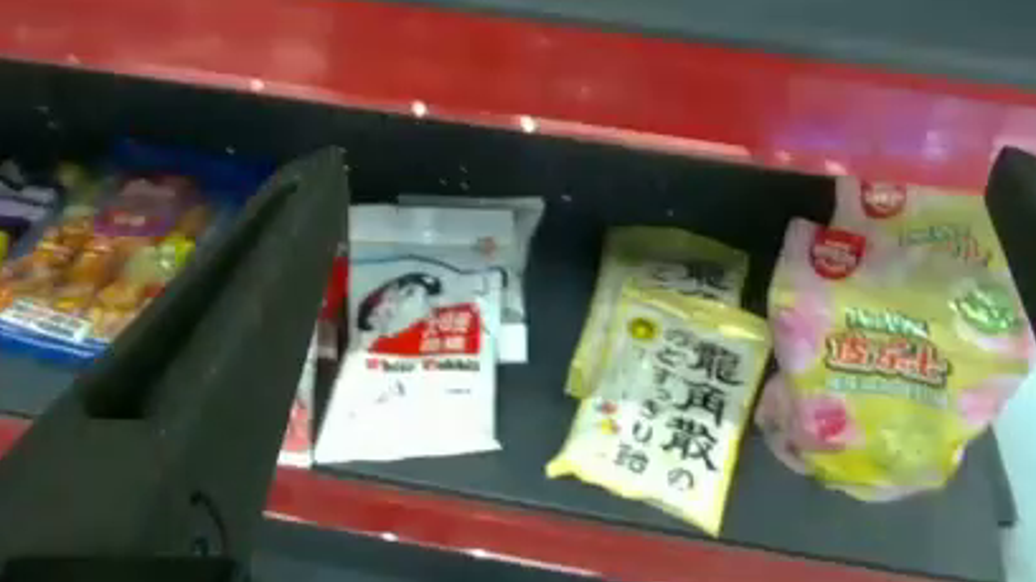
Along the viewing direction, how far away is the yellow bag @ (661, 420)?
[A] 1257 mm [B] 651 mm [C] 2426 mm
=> B
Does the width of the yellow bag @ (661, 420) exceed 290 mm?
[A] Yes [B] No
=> B
